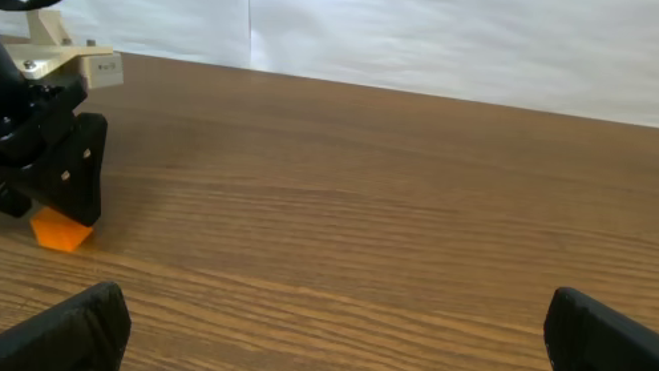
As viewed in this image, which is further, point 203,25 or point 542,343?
point 203,25

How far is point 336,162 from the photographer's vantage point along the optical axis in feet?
1.497

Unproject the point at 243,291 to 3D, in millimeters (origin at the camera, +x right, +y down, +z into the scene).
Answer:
(-60, 75, 310)

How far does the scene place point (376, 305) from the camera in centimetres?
30.8

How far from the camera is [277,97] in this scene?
57.6cm

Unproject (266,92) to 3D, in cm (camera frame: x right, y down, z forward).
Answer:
(-8.5, -12.5, 58.5)

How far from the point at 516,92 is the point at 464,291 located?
1.257 feet

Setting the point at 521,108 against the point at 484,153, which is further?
the point at 521,108

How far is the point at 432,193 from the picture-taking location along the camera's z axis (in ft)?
1.392

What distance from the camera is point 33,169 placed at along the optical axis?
0.810 feet

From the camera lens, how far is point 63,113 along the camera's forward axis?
264mm

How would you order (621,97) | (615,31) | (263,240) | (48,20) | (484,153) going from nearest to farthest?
(48,20) → (263,240) → (484,153) → (615,31) → (621,97)

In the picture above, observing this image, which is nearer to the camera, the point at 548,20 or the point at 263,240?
the point at 263,240

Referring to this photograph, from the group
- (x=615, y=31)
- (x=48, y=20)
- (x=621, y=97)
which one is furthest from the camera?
(x=621, y=97)

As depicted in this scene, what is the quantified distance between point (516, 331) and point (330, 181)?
0.210 meters

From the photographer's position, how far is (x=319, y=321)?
0.294m

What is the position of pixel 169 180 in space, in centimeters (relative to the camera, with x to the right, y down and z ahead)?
(-15.1, -0.5, 41.2)

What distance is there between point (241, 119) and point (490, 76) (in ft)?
1.131

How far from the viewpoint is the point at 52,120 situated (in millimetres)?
255

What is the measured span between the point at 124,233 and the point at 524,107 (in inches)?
21.01

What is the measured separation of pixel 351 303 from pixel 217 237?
0.123 m

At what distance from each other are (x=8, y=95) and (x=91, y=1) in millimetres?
469

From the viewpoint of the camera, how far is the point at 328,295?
1.026 ft
